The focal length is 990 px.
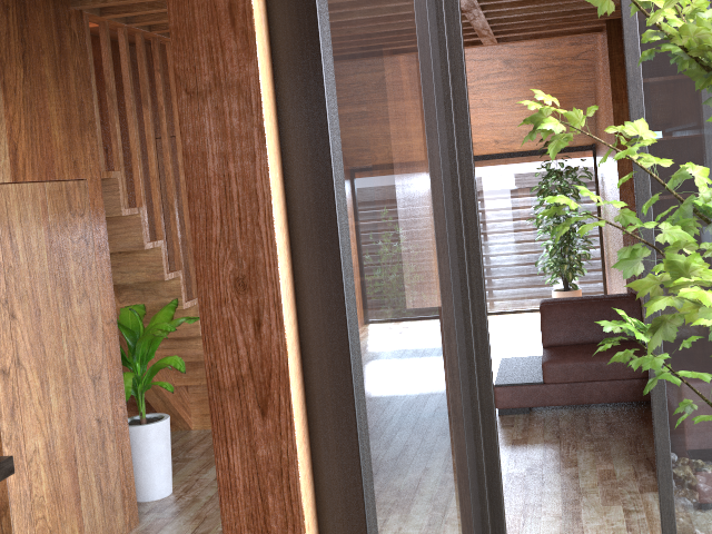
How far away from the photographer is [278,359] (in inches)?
44.6

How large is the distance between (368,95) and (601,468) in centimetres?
326

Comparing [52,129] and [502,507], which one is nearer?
[502,507]

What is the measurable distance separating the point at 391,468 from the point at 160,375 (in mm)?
4206

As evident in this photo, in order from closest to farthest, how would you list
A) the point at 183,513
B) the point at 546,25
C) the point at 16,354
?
the point at 16,354
the point at 183,513
the point at 546,25

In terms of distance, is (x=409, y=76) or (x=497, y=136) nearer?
(x=409, y=76)

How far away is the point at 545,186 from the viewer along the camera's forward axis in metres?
8.87

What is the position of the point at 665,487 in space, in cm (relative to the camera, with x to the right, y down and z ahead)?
(99, 71, 313)

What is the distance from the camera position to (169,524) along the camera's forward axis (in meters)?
4.50

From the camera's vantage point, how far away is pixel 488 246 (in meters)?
9.50

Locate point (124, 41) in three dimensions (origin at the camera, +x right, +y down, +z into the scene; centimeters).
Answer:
(-113, -110, 485)

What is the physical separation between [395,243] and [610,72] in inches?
184

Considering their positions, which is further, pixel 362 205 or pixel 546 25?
pixel 546 25

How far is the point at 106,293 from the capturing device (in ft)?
14.4

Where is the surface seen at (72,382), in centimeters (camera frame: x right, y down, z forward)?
(-113, 46, 406)

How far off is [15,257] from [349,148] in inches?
95.9

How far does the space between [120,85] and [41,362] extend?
3243 mm

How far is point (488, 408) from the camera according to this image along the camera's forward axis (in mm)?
3206

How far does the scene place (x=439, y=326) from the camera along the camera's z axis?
2564 millimetres

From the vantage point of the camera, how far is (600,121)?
7.93 metres

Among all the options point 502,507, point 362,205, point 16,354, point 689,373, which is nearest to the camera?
point 362,205

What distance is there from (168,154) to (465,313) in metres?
2.65

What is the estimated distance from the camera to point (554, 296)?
890cm
